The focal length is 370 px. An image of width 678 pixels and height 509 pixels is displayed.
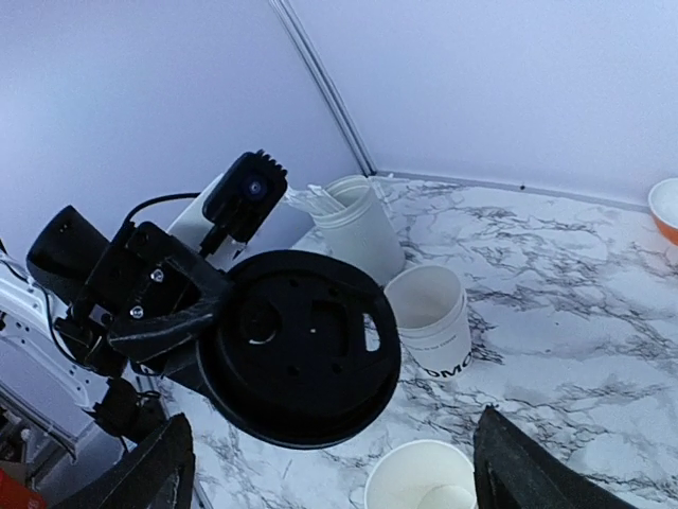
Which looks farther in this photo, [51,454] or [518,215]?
[51,454]

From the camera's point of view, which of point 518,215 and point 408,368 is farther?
point 518,215

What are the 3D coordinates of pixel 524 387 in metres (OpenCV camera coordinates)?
(0.215, 0.150, 0.345)

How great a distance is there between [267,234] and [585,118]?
68.6cm

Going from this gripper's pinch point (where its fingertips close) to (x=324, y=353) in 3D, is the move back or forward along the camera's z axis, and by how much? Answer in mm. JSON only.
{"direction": "forward", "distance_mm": 42}

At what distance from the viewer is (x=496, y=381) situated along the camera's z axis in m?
0.370

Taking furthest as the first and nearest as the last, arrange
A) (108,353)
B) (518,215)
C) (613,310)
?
(518,215)
(613,310)
(108,353)

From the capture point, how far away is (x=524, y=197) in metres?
0.575

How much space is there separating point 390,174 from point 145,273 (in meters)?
0.792

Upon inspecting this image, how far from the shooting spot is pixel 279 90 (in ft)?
2.577

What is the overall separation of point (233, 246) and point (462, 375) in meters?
0.311

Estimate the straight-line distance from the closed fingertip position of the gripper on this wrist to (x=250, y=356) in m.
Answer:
0.047

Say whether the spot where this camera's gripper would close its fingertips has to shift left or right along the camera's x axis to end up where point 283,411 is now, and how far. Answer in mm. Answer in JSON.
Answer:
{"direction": "left", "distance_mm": 18}

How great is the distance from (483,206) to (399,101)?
0.936 ft

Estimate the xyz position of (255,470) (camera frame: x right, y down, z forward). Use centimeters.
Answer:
(-9.9, 29.0, 42.0)

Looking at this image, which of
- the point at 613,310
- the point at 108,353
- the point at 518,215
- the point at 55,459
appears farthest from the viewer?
the point at 55,459

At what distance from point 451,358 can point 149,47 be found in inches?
29.64

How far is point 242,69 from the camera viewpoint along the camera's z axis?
0.721 meters

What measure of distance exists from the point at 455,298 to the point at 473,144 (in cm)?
43.3

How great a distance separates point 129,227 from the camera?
7.21 inches

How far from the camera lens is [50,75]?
0.491 m

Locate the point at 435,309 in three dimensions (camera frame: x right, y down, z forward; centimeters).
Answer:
(10.3, 5.6, 34.3)

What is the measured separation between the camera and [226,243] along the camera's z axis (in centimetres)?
22.4

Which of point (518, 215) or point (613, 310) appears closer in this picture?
point (613, 310)

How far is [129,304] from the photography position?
162 millimetres

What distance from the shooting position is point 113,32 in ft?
1.773

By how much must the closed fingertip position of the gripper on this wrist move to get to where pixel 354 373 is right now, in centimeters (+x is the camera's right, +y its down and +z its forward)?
(0.8, -0.5, 4.1)
